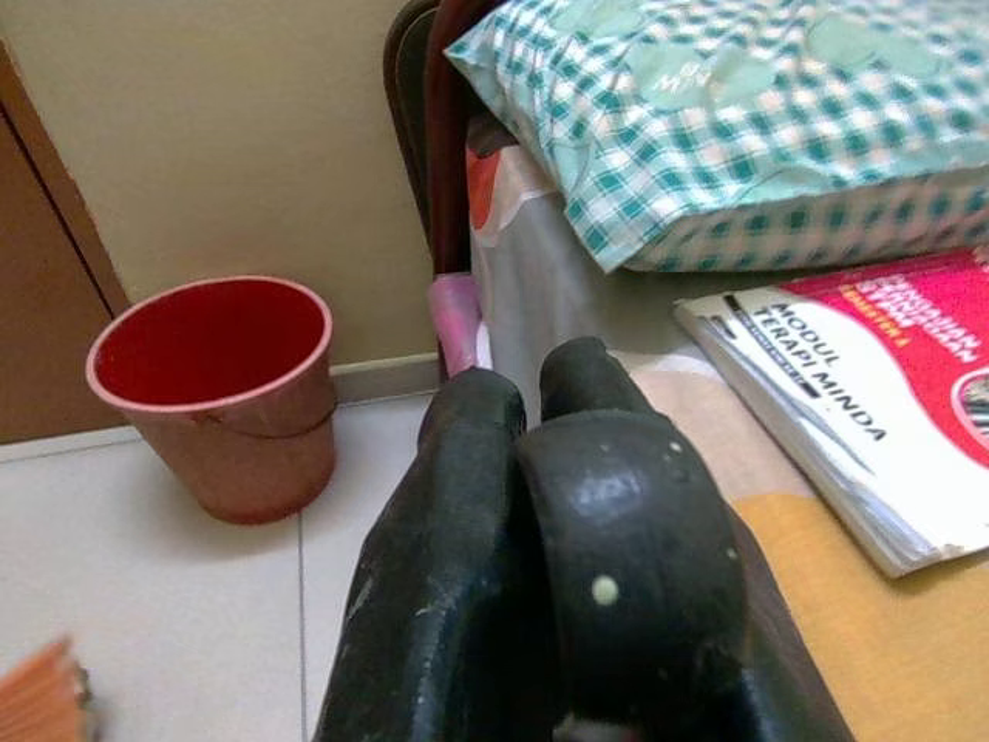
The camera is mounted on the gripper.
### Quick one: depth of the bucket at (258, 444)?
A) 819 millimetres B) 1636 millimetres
A) 819 millimetres

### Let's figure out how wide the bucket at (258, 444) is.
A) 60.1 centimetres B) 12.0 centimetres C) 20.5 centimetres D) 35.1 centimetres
D) 35.1 centimetres

